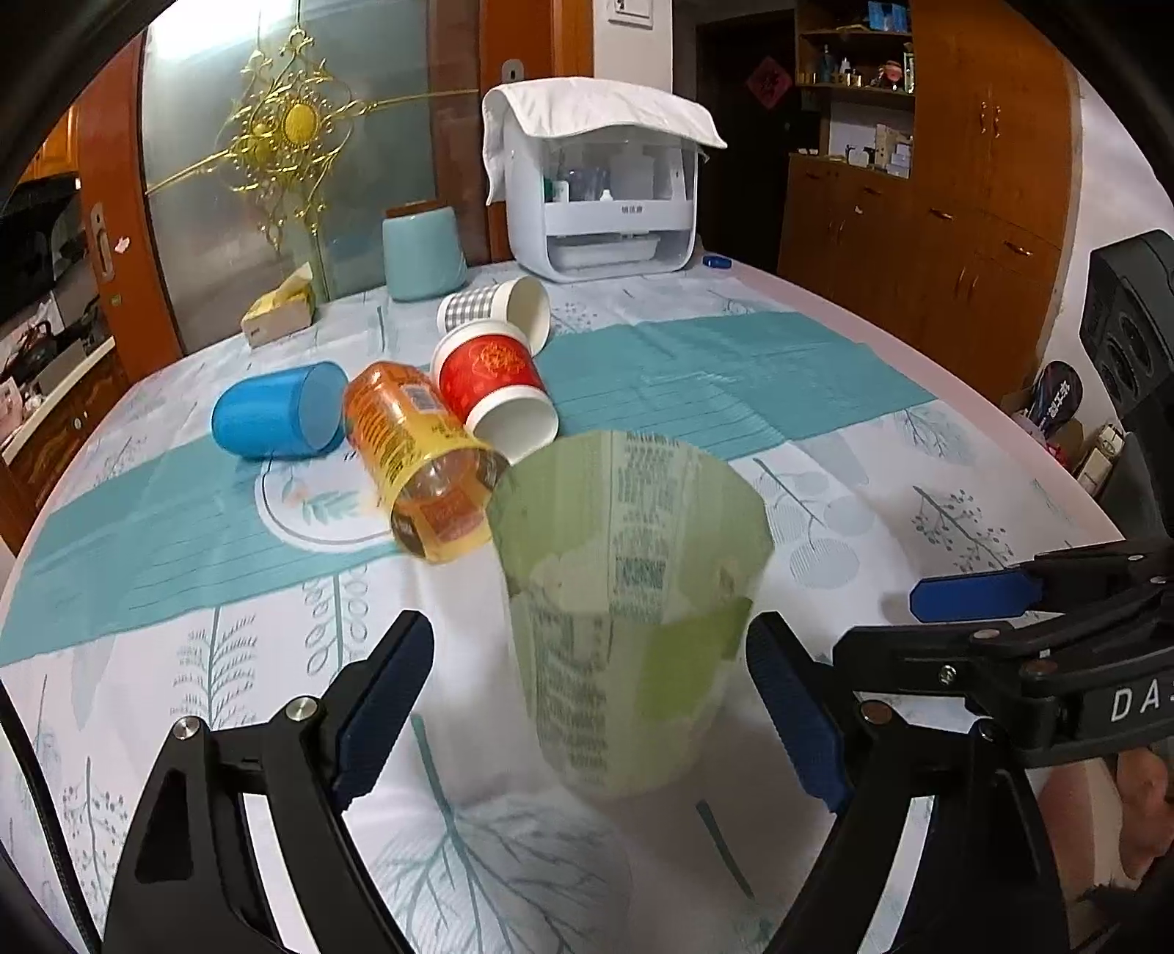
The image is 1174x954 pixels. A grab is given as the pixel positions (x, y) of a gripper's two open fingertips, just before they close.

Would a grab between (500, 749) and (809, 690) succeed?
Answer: No

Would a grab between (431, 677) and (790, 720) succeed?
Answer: No

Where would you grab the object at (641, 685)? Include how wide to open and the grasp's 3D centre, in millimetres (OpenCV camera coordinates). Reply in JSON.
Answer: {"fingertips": [[462, 589], [784, 625]], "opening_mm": 81, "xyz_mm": [9, 27, 104]}

